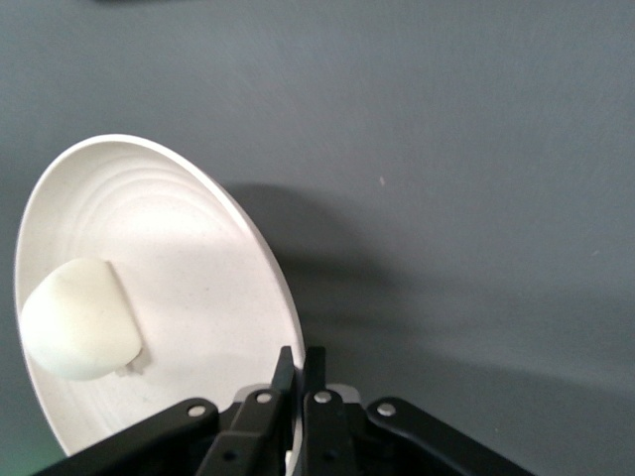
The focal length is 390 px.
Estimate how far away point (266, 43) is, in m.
0.216
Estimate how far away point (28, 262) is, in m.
0.210
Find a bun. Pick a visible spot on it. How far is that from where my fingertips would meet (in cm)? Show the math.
Where the fingertips would meet: at (294, 379), depth ≈ 16.4 cm
Bun: at (76, 319), depth ≈ 20.4 cm
Ahead = object depth − fingertip depth = 20.4 − 16.4 = 4.0 cm
Right of the fingertips ≈ -11.9 cm
Down from the fingertips ≈ -1.7 cm
Total distance = √(ahead² + right² + down²) = √(4.0² + (-11.9)² + (-1.7)²) = 12.7 cm
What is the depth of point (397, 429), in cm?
10.1
